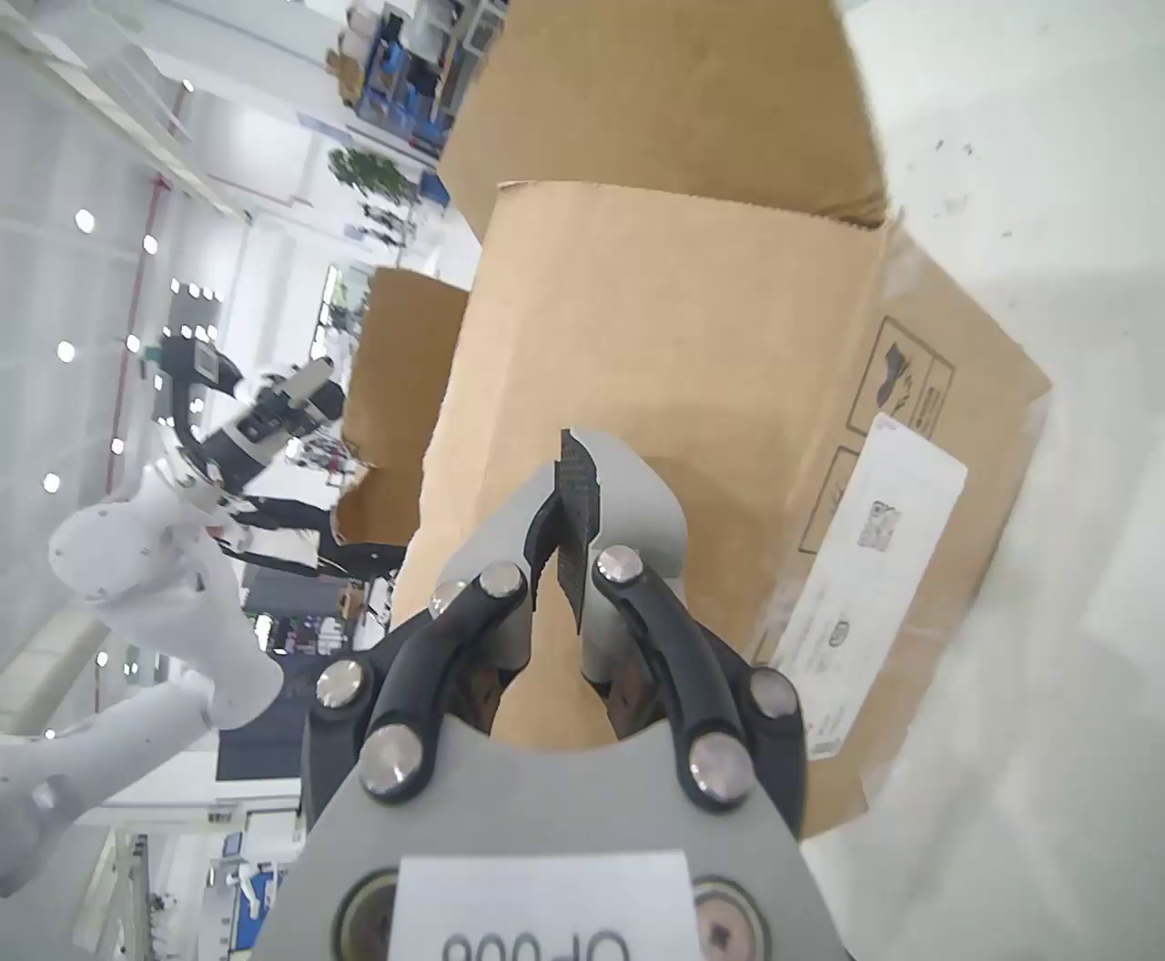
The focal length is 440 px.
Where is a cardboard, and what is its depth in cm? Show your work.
Position in the image: (414, 315)
Opposite edges: (364, 541), (422, 275)
Apparent size = √((422 − 364)² + (541 − 275)²) = 272 px
Real size ≈ 21.9 cm
Distance from the camera = focal length × real size / apparent size = 440 × 21.9 / 272 = 35.4 cm
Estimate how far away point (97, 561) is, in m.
0.328
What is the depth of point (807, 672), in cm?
15.0
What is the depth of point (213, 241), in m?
5.935
